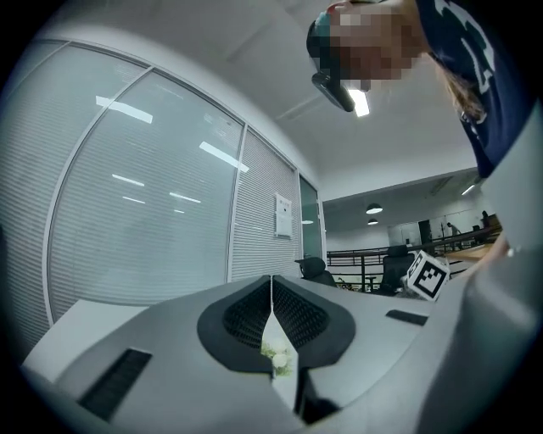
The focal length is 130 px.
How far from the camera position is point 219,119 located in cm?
95.6

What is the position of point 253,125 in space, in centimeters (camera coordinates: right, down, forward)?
(-20.8, -102.3, 127.3)

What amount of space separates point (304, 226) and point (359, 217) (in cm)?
381.8

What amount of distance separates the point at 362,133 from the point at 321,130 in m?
1.010

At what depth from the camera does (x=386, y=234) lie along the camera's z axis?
3579mm

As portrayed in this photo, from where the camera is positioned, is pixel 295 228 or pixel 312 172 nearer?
pixel 295 228

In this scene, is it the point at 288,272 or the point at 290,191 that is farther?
the point at 290,191

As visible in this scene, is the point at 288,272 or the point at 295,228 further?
the point at 295,228

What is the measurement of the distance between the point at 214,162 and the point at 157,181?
17.16 inches

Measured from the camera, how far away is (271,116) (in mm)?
1696

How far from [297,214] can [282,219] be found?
41.7 centimetres

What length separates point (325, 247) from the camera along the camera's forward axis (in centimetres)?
245.1

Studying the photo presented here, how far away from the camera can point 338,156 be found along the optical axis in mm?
2696

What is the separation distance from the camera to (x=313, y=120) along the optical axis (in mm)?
2151

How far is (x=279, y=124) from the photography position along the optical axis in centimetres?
184.0

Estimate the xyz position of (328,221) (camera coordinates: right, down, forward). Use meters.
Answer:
(2.351, 0.246, 5.007)

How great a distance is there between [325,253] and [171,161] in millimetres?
2678

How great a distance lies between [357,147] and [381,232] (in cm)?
320.1

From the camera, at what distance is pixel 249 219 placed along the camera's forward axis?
1.086m

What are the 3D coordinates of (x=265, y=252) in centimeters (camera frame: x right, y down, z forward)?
(-6.0, 34.0, 116.2)

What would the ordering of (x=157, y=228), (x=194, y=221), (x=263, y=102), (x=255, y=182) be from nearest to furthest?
(x=157, y=228) < (x=194, y=221) < (x=255, y=182) < (x=263, y=102)

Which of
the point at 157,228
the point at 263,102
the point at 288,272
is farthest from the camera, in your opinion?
the point at 263,102

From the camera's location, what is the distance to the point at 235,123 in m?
1.108
